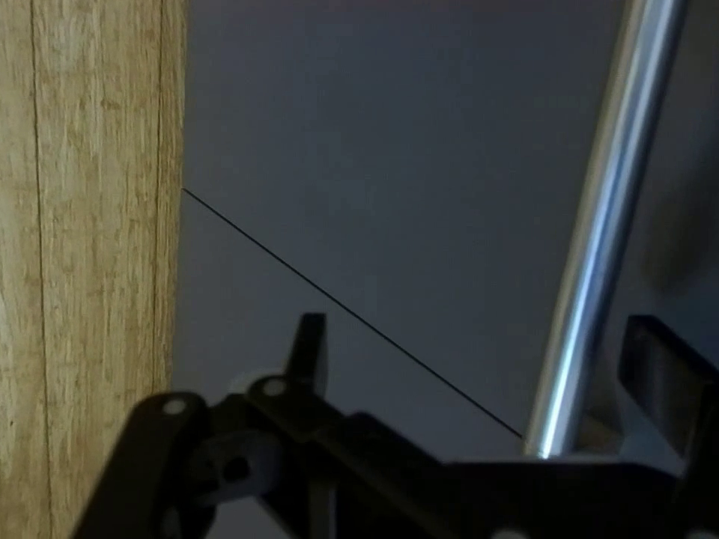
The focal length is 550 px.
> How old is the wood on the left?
Can't tell from the photo.
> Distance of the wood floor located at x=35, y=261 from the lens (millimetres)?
690mm
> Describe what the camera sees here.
A black gripper reaches in from the bottom of the view toward a smooth dark grey surface with a shiny metal bar on the right. A thin dark line runs diagonally across the grey surface. Light brown wood with visible grain fills the left side.
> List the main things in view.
Black gripper, metal bar, grey surface, wood planks
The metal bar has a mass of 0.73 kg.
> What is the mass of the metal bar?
The metal bar has a mass of 0.73 kg.
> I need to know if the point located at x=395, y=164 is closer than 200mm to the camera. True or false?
false
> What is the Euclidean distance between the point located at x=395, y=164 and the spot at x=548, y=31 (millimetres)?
105mm
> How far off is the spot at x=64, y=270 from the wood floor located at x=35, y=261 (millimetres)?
33mm
